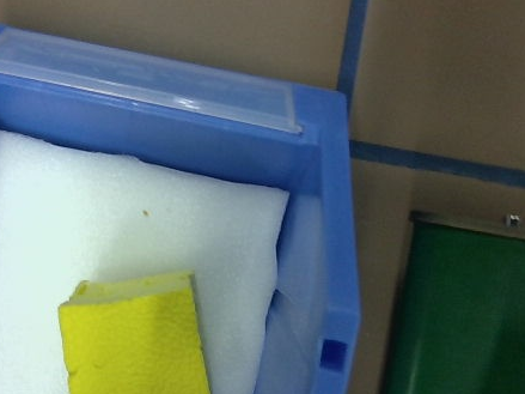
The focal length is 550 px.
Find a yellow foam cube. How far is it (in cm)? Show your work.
Position in the image: (138, 380)
Endpoints: (68, 365), (201, 346)
Apparent size = sqrt((201 - 68)^2 + (365 - 346)^2) = 134 px
Physical size ≈ 5.7 cm
Depth = focal length * physical size / apparent size = 550 * 5.7 / 134 = 23.4 cm
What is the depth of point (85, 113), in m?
0.262
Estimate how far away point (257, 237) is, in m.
0.291
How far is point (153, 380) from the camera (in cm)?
23.3
